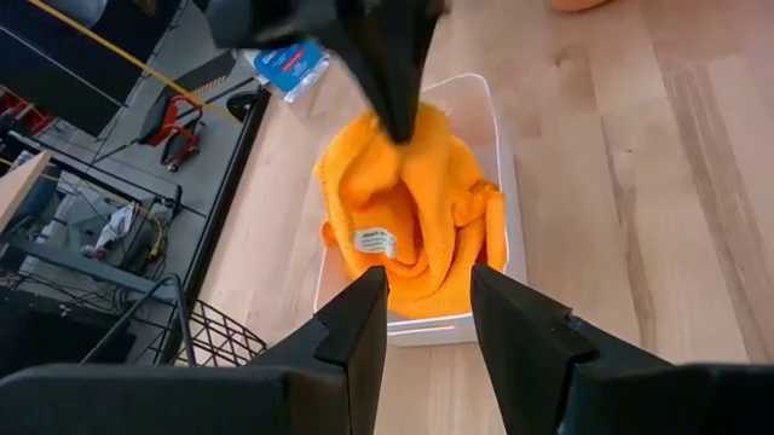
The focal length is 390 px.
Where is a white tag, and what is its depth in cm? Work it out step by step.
Location: (375, 239)
Edge pixels: (356, 236), (395, 245)
Size in the image = sqrt((395 - 356)^2 + (245 - 236)^2) = 40 px
Physical size ≈ 2.6 cm
Distance from the camera = focal length * physical size / size in the image = 390 * 2.6 / 40 = 25.4 cm
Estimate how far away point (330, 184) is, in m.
0.260
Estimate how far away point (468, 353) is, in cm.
28.9
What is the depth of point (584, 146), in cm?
31.8
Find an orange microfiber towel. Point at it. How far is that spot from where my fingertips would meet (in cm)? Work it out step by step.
Where the fingertips would meet: at (426, 290), depth ≈ 11.0 cm
Orange microfiber towel: at (415, 207), depth ≈ 26.4 cm
Forward = object depth - fingertip depth = 26.4 - 11.0 = 15.4 cm
Right of the fingertips ≈ 0.7 cm
Down from the fingertips ≈ -2.9 cm
Straight-line distance = sqrt(forward^2 + right^2 + down^2) = sqrt(15.4^2 + 0.7^2 + (-2.9)^2) = 15.7 cm
